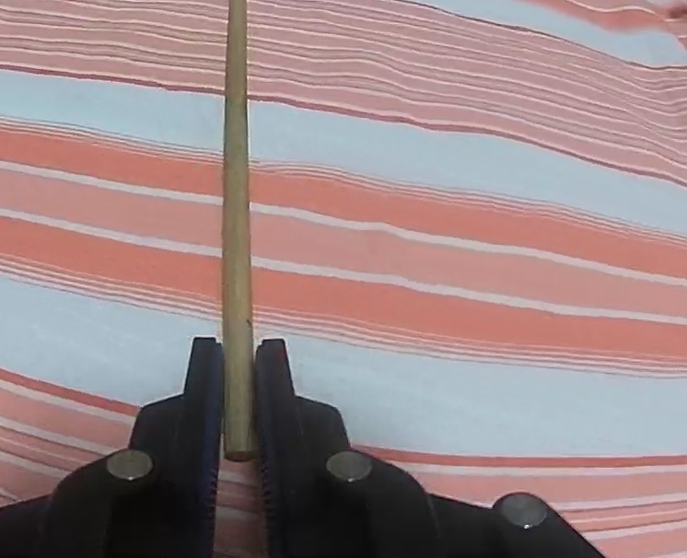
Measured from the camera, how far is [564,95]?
0.209 m

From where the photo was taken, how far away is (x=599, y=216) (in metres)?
0.177

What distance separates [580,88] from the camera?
0.214 metres

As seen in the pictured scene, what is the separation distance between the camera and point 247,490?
0.377 feet

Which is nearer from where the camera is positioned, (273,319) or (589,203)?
(273,319)

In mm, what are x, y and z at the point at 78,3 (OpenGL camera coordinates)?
(-105, 111, -191)

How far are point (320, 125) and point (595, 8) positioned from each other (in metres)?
0.191

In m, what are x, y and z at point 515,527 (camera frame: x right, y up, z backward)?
(0.025, -0.035, -0.072)

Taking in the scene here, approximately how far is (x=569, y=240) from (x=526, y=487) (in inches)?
3.11

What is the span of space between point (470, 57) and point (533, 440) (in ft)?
0.489

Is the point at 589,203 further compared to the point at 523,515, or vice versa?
the point at 589,203

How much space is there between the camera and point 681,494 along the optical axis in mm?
129

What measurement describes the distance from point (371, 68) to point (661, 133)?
129 millimetres

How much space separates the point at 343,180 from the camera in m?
0.164

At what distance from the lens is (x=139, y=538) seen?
67 mm

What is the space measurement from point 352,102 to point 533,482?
0.130 metres

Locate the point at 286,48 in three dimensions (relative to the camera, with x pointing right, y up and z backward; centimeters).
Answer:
(-1.9, 8.4, -19.4)

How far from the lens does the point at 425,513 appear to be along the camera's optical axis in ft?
0.241

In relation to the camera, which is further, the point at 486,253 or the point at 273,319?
the point at 486,253

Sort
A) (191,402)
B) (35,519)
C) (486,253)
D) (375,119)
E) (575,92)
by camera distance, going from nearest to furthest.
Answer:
1. (35,519)
2. (191,402)
3. (486,253)
4. (375,119)
5. (575,92)

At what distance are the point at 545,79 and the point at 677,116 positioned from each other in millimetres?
72

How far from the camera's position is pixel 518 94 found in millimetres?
203

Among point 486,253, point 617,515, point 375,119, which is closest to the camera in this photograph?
point 617,515
